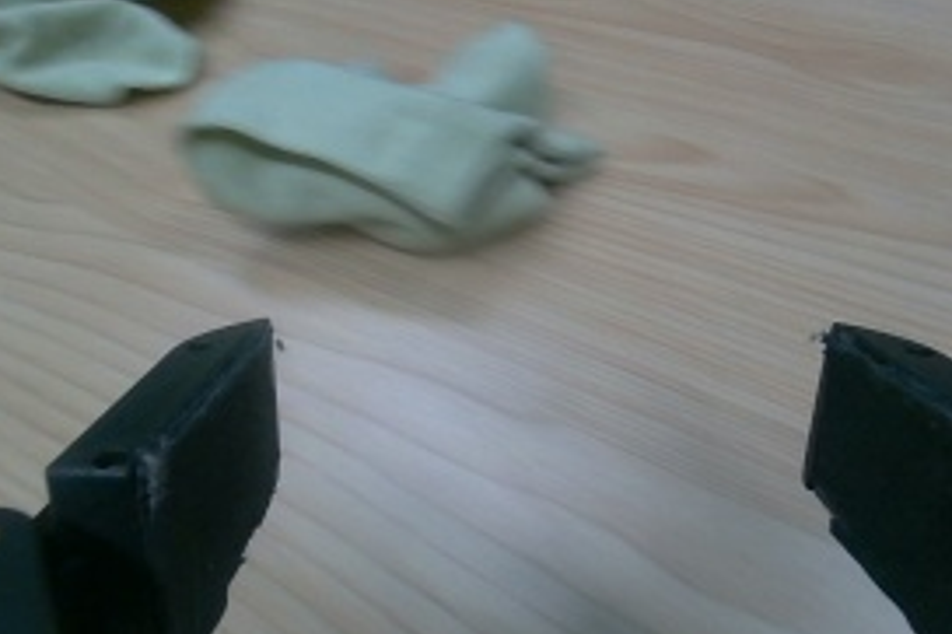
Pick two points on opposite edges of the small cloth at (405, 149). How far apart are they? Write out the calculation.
True size ≈ 8.8 cm
Edge pixels: (202, 181), (548, 127)
Size in pixels = sqrt((548 - 202)^2 + (181 - 127)^2) = 350 px
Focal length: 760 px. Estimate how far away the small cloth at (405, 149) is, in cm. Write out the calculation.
Distance from the camera = focal length * true size / size in pixels = 760 * 8.8 / 350 = 19.1 cm
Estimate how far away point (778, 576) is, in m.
0.140
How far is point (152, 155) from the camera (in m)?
0.227
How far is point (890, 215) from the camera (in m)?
0.190
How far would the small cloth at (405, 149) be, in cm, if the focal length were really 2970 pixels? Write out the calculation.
Distance from the camera = focal length * true size / size in pixels = 2970 * 8.8 / 350 = 74.7 cm
